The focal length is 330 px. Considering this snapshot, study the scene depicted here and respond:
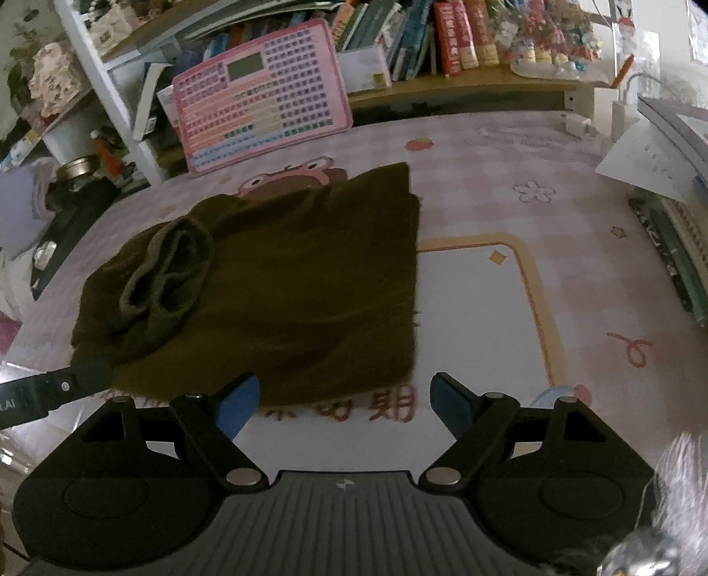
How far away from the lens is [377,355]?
19.7 centimetres

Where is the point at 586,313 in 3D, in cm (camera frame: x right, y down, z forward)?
(16.0, 1.6, 19.1)

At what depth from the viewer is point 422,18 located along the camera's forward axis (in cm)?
42.0

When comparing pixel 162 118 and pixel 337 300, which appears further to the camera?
pixel 162 118

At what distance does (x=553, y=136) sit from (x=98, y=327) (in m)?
0.58

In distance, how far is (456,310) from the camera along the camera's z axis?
225mm

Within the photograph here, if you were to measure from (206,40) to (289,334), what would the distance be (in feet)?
2.04

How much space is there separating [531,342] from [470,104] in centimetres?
45.9

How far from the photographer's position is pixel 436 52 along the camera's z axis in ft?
1.57

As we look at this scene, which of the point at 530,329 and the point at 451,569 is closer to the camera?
the point at 451,569

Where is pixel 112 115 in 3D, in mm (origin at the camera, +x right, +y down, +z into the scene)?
(-501, -369, 504)

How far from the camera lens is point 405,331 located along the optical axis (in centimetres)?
20.3

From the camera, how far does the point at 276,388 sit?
0.20 meters

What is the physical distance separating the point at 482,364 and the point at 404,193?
0.470 ft

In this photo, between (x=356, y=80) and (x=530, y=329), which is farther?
(x=356, y=80)

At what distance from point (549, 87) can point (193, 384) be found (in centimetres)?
62.7

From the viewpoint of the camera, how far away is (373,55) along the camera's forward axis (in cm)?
46.6

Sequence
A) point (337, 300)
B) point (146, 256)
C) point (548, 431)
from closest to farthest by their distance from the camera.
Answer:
point (548, 431)
point (337, 300)
point (146, 256)

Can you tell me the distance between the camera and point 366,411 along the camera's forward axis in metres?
0.19

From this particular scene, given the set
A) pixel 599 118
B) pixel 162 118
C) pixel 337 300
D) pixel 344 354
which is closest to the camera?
pixel 344 354

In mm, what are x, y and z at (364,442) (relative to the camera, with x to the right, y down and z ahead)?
(6, 88, 179)

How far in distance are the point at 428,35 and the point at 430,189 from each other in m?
0.35

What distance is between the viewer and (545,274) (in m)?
0.22
